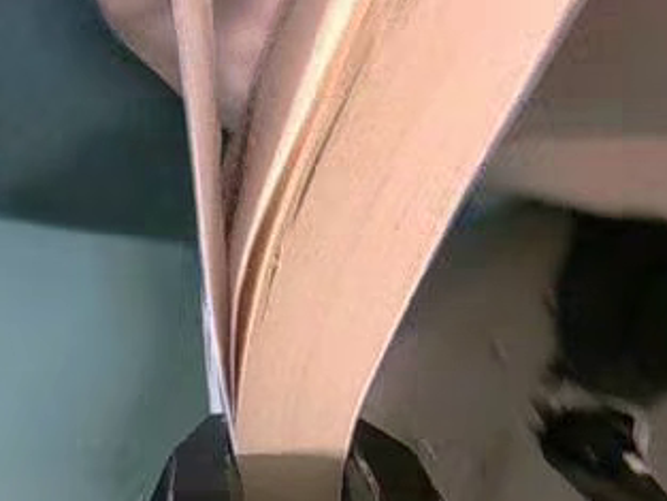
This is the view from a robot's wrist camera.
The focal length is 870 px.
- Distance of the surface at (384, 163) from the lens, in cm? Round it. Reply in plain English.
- About 8 cm.
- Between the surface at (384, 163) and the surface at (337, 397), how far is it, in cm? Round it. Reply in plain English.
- The distance is about 2 cm.
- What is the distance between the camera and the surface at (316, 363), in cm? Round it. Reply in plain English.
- Approximately 8 cm.
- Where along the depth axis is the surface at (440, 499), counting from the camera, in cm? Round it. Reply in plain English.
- It's 8 cm away.
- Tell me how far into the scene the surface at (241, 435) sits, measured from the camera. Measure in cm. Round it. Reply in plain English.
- About 8 cm from the camera.
